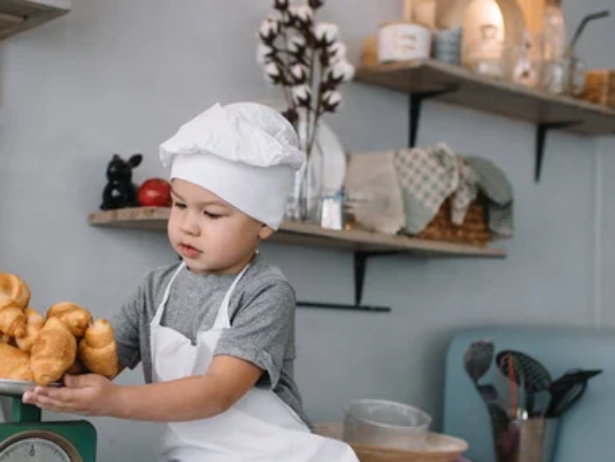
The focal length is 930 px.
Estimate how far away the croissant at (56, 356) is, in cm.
116.3
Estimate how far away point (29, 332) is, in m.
1.214
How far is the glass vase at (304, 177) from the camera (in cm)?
208.8
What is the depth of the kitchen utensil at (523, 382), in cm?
216.0
